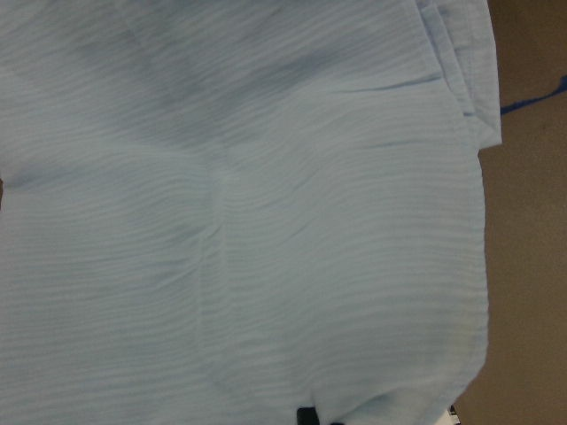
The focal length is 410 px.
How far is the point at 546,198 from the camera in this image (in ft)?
0.984

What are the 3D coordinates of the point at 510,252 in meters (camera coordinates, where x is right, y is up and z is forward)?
(0.176, -0.032, 0.319)

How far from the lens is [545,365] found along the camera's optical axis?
35.6 cm

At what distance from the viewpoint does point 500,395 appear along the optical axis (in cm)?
37.7

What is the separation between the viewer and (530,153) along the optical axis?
0.292 metres

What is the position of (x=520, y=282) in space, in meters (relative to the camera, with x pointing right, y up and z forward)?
(0.189, -0.058, 0.328)

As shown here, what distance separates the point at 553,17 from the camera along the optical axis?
0.271m

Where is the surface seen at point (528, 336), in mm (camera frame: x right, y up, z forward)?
(207, -106, 347)

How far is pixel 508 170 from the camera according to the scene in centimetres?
29.8

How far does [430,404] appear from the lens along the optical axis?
20.8cm

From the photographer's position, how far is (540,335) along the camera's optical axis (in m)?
0.344

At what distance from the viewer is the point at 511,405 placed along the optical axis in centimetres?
38.0

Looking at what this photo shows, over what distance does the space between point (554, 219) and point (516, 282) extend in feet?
0.193

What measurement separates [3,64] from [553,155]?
0.402 m

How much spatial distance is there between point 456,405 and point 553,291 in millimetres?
147
